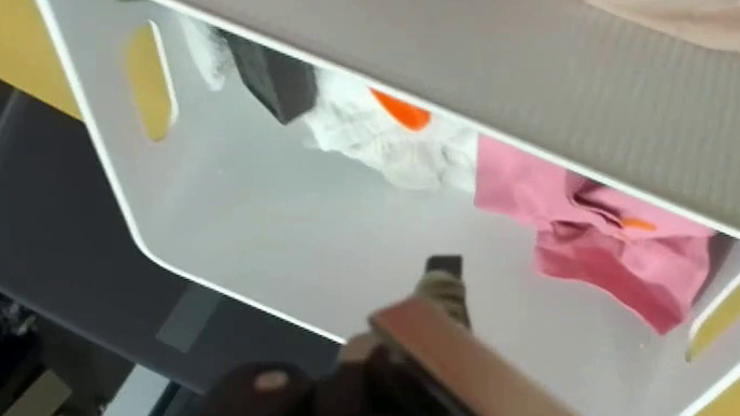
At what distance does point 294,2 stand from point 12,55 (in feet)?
1.905

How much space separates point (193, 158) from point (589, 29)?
366 millimetres

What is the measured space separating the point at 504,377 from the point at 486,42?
29.8 centimetres

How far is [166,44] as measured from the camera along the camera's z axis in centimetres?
56.2

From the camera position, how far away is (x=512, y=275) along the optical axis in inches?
25.59

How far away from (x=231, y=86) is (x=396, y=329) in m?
0.560

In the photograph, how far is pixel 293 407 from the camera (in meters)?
0.107

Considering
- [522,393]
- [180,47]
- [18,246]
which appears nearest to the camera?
[522,393]

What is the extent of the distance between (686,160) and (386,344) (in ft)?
0.892

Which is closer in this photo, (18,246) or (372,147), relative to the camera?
(372,147)

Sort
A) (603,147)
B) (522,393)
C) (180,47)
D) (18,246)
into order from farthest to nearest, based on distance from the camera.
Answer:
(18,246), (180,47), (603,147), (522,393)

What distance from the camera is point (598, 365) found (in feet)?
2.000

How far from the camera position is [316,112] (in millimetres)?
654

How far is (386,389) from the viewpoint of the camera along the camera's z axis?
0.367 feet

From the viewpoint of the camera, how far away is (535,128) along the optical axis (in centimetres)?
35.1

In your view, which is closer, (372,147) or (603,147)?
(603,147)

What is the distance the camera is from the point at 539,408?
0.094 meters

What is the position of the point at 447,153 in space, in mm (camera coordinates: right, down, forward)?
(62, -43, 627)

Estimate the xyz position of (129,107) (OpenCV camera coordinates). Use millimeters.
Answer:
(-149, -64, 531)

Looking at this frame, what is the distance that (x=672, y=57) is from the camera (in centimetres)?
38.1

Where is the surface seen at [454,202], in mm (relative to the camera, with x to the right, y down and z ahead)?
(73, -5, 684)

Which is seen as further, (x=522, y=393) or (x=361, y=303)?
(x=361, y=303)

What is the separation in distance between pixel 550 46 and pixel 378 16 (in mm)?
86
